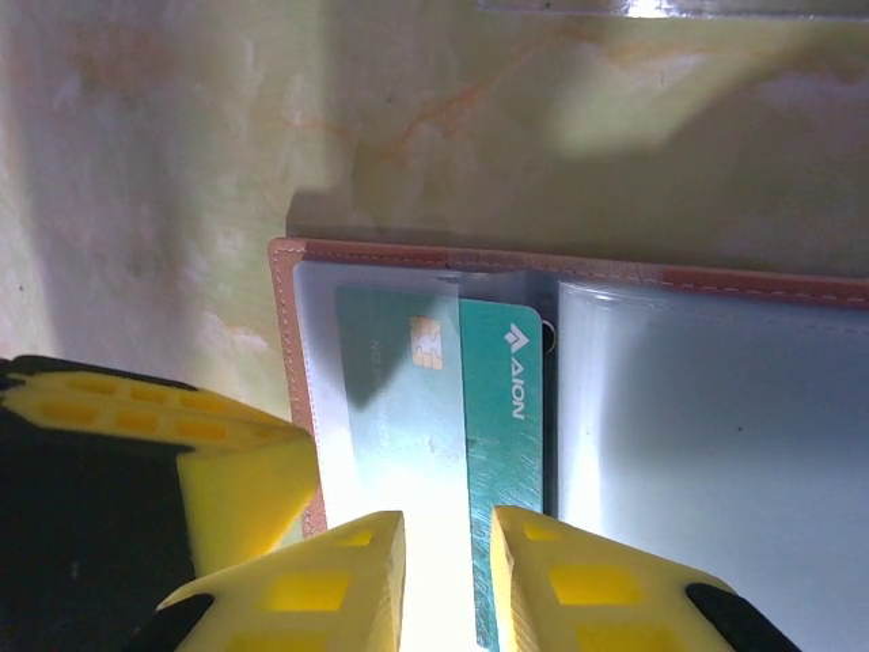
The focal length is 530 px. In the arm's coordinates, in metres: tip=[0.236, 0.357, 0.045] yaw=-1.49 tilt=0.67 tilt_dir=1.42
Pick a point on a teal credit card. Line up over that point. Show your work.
Teal credit card: pixel (503, 333)
Going straight down, the gripper lands at: (517, 471)
Offset right in the image: about -0.004 m
Offset up in the image: about 0.030 m
Image right, in the arm's axes = (cos(yaw), sin(yaw)) = (cos(-1.49), sin(-1.49)) = (0.081, -0.997)
Image up, in the arm's axes = (-sin(yaw), cos(yaw)) = (0.997, 0.081)
Move = offset right * image right + offset up * image up = -0.004 * (0.081, -0.997) + 0.030 * (0.997, 0.081) = (0.030, 0.006) m
Goal = tip + move = (0.236, 0.357) + (0.030, 0.006) = (0.266, 0.363) m
Distance to move = sqrt(0.030^2 + 0.006^2) = 0.031 m
Lined up before moving (within 0.02 m)? 0.031 >= 0.02, so no
